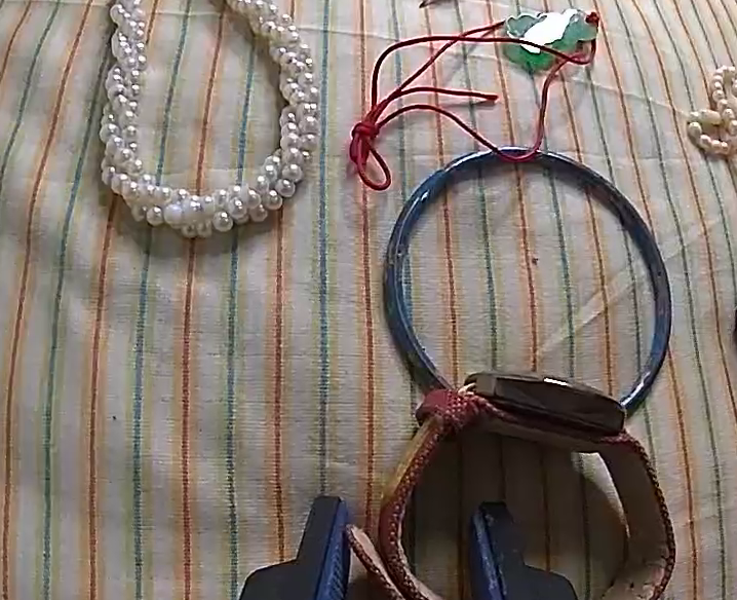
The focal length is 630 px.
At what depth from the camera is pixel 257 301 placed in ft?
0.425

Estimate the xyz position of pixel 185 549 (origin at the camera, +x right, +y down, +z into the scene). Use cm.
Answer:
(-3.6, 4.7, 11.1)

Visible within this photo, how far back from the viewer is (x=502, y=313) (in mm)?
138

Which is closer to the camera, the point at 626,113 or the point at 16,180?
the point at 16,180

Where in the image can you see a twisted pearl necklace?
(208, 50)

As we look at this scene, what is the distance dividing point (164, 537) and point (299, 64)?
4.34 inches

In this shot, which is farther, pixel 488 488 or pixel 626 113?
pixel 626 113

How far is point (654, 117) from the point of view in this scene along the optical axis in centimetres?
16.7

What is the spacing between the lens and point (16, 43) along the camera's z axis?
0.454 feet

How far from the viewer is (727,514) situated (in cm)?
13.0

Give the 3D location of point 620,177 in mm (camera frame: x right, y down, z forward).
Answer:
(66, -34, 157)

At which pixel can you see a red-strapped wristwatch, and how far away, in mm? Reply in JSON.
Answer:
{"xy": [537, 420], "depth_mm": 111}

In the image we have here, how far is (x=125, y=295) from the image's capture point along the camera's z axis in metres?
0.124

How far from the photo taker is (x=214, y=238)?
0.132 m

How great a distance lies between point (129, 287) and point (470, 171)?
82 mm

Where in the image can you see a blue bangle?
(527, 271)

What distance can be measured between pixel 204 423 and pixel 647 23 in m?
0.182

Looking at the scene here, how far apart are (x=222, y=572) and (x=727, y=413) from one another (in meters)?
0.125

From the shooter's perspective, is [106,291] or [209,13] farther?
[209,13]

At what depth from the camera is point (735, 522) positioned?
0.130 metres
